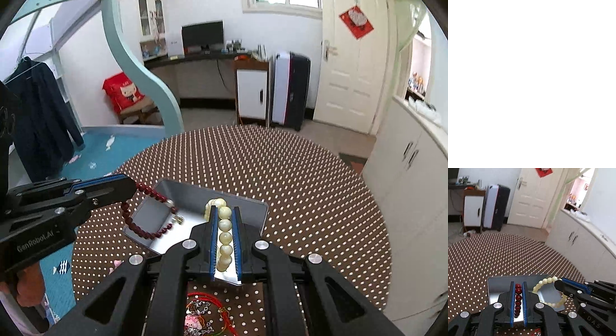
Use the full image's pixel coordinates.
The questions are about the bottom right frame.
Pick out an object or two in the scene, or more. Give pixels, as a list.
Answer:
- dark red bead bracelet (517, 299)

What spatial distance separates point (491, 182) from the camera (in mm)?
1550

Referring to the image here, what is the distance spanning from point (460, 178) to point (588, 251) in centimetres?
214.4

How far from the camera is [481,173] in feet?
4.459

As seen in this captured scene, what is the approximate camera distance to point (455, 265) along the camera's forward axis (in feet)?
0.804

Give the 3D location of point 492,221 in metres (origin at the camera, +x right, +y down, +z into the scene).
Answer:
(-0.639, -0.520, 1.656)

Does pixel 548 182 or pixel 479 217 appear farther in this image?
pixel 548 182

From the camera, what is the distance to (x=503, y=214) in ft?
5.417

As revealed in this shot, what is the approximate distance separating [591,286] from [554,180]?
7.705 ft

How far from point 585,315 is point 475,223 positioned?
5.459 feet

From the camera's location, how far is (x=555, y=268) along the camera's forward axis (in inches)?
15.23

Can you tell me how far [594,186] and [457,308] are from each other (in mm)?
1924

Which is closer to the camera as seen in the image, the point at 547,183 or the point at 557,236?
the point at 557,236

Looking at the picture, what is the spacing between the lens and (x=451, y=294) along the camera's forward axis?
0.180 metres

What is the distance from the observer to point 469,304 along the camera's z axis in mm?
185

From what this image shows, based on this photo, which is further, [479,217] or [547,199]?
[547,199]

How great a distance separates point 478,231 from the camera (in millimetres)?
1551

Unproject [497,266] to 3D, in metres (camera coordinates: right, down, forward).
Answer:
(-0.102, 0.042, 0.304)
